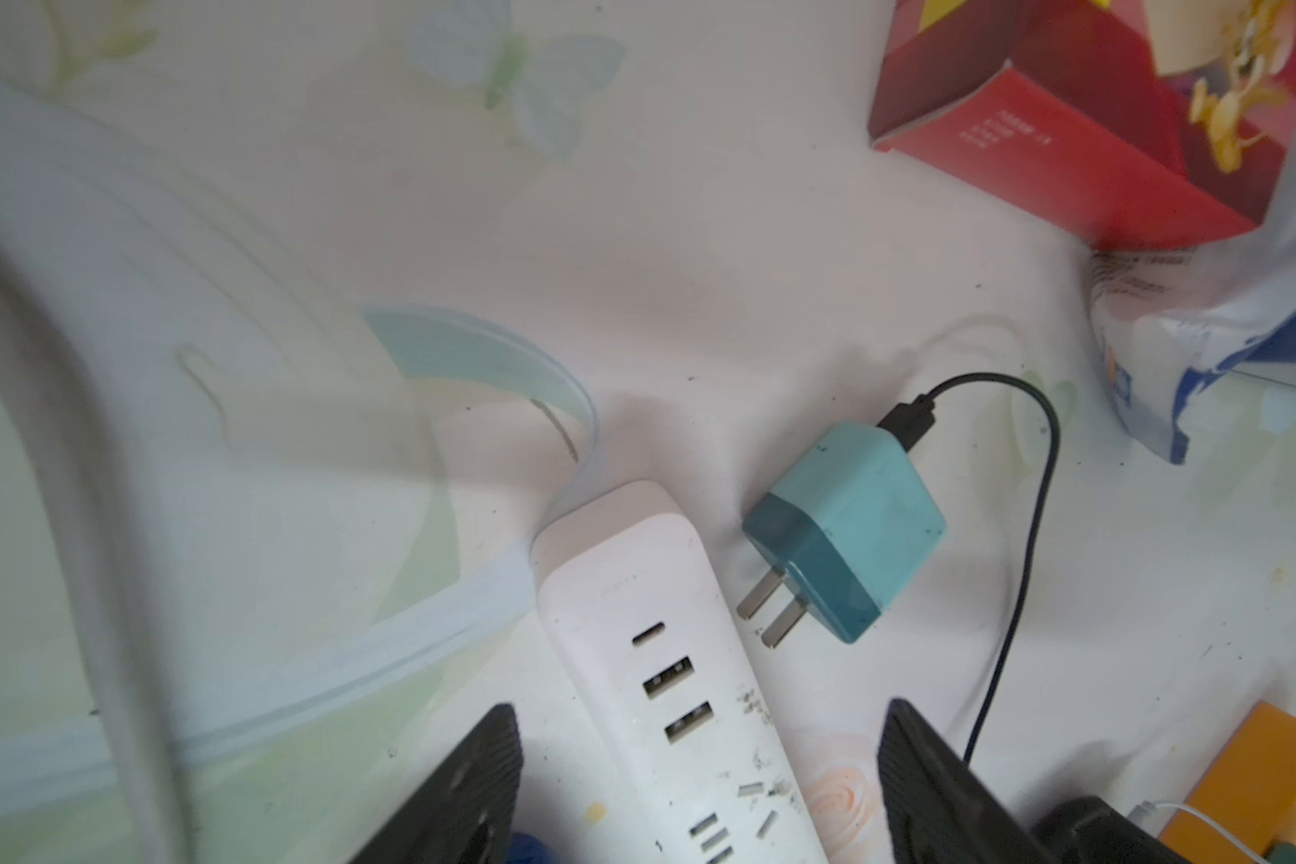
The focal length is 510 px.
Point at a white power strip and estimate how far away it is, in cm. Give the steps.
Pixel: (632, 609)
Opposite edges: (611, 751), (759, 691)
Apparent size = √((759 − 611)² + (751 − 691)²) = 160 px
Physical size ≈ 4.0 cm
Depth = focal length × physical size / apparent size = 510 × 4.0 / 160 = 12.8 cm
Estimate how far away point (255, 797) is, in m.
0.123
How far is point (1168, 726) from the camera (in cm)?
25.9
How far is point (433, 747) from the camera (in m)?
0.135
